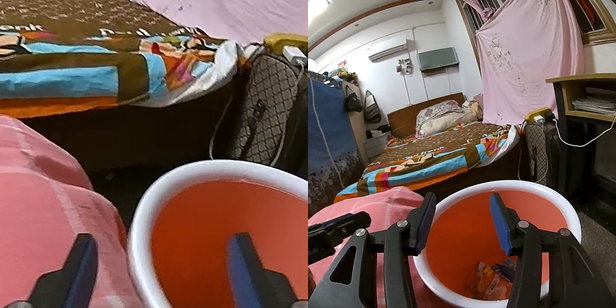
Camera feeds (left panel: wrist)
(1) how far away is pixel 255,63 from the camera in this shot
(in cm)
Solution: approx. 82.7 centimeters
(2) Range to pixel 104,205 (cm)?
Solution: approx. 26.0 centimeters
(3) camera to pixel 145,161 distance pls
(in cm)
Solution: approx. 80.9 centimeters
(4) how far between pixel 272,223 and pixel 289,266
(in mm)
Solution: approx. 59 millimeters
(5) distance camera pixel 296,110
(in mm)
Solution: approx. 746 millimeters
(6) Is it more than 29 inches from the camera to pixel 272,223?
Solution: no
